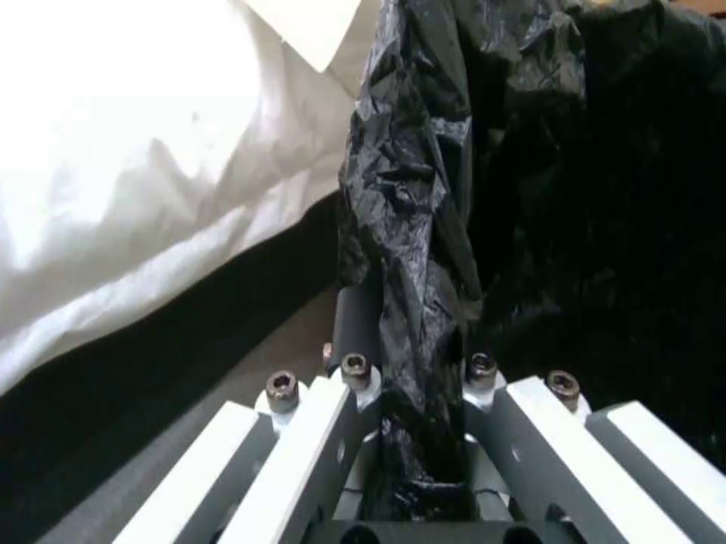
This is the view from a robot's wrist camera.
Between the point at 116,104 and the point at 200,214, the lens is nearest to the point at 116,104.
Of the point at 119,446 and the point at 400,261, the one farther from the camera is the point at 119,446.
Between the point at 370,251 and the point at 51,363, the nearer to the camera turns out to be the point at 370,251.
